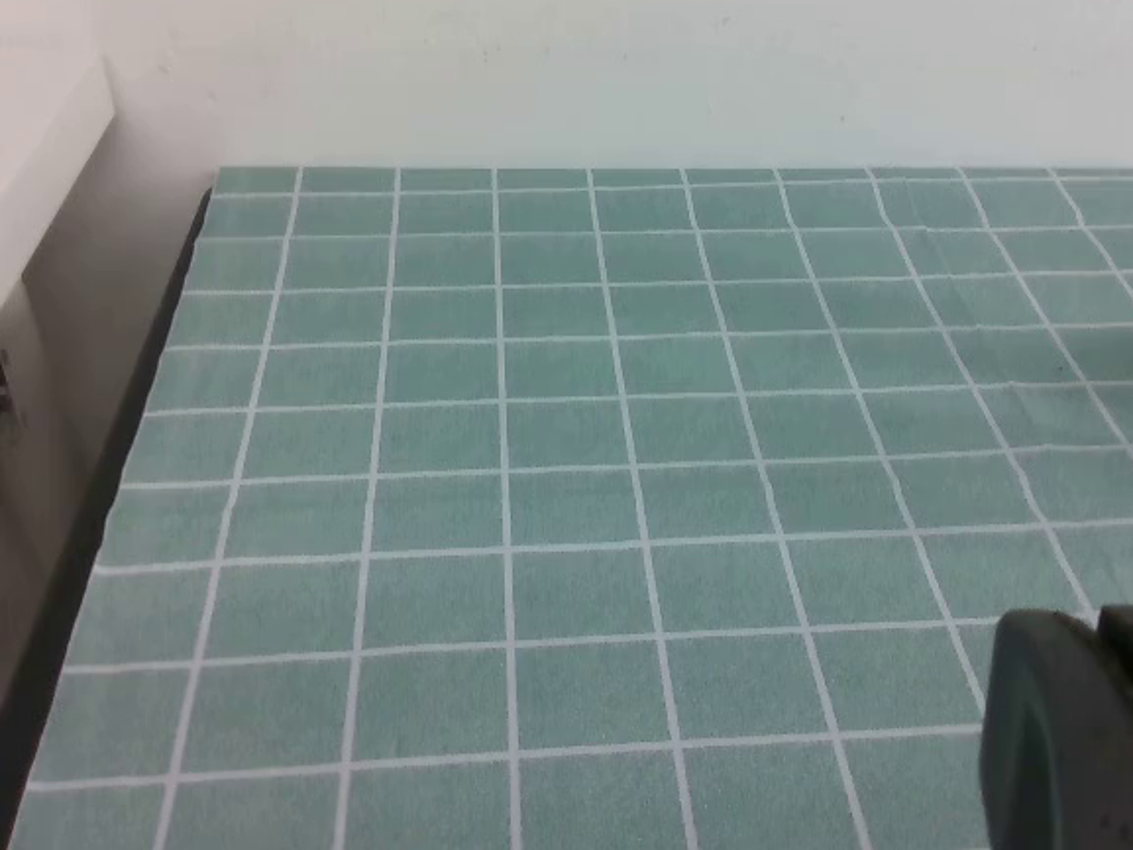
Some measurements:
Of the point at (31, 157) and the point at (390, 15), the point at (31, 157) is lower.
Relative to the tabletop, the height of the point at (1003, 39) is 6.9 cm.
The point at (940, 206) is 0.0 cm above the tabletop.
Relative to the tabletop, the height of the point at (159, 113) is 2.6 cm.
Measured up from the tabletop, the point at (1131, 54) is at 6.1 cm.
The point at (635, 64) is 5.5 cm above the tabletop.
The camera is 30.1 cm above the tabletop.
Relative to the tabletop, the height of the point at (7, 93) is 5.4 cm.
